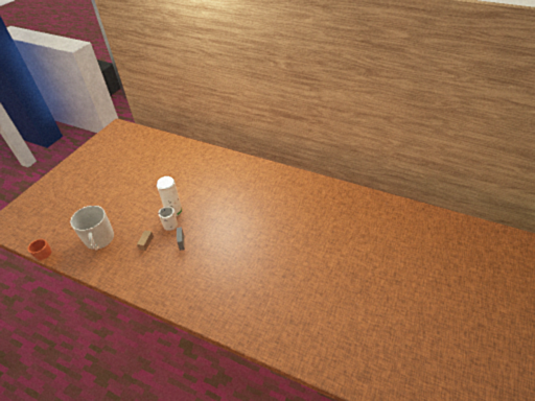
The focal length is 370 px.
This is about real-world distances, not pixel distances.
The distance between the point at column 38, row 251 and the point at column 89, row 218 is 16.8 cm.
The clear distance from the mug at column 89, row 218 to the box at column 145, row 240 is 9.4 cm.
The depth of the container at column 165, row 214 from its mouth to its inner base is 5.6 cm.
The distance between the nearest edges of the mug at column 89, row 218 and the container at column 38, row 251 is 8.8 cm.
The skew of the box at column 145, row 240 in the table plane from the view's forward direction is 13°.
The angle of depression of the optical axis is 47°.
